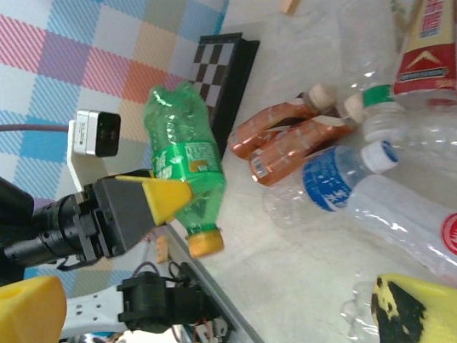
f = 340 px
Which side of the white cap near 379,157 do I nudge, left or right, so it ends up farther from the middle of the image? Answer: left
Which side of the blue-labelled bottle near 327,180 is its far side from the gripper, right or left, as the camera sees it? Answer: right
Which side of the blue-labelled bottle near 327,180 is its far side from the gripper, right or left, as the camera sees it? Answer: right
